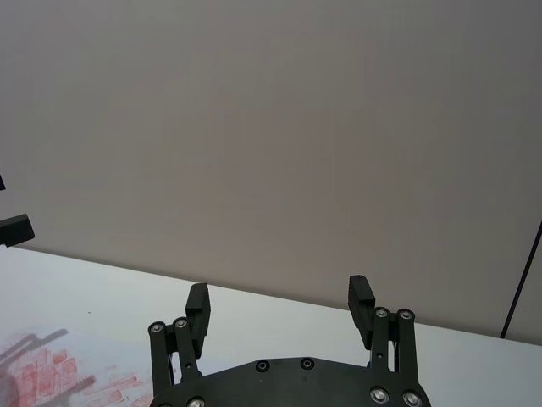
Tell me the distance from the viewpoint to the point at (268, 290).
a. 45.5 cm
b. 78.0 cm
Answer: a.
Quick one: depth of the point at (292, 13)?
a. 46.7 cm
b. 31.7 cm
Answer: b.
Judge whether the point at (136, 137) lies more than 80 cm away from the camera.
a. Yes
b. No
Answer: b.
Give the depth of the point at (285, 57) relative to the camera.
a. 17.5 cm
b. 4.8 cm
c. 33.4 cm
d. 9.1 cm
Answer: c.
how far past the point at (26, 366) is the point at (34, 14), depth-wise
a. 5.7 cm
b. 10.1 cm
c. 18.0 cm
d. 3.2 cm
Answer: a.
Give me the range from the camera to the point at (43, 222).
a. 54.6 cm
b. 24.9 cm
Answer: a.
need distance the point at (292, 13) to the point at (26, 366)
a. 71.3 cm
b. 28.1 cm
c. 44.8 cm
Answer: c.
